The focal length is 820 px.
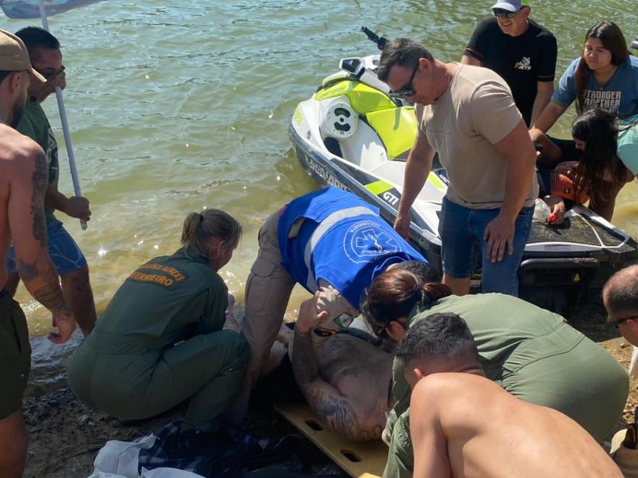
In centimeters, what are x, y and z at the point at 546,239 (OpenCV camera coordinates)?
(152, 0, 546)

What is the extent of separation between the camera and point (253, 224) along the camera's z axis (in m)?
7.60

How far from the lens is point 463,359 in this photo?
2.85 metres

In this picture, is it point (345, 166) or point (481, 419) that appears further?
point (345, 166)

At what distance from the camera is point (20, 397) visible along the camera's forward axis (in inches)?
153

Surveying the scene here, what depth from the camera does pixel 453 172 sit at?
175 inches

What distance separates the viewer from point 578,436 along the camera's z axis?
2.47m

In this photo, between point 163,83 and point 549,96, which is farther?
point 163,83

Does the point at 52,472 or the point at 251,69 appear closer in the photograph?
the point at 52,472

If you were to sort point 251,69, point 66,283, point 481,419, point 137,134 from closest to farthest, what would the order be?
point 481,419, point 66,283, point 137,134, point 251,69

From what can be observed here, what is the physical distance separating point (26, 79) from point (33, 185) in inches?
23.1

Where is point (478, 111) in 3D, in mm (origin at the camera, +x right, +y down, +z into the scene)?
(801, -641, 4098)

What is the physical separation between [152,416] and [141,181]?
416cm

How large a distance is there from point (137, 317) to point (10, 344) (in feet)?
1.87

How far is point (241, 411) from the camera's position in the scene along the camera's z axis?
4451mm

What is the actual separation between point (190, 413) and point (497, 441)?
2.13 metres

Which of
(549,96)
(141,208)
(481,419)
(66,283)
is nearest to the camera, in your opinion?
(481,419)

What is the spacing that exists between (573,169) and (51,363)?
3802 millimetres

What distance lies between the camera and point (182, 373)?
13.2ft

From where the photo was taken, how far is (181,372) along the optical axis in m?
4.04

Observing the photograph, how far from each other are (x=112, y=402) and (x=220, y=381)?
0.52m

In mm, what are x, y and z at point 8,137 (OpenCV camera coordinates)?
(-1302, -428, 3549)

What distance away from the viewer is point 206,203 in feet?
25.6
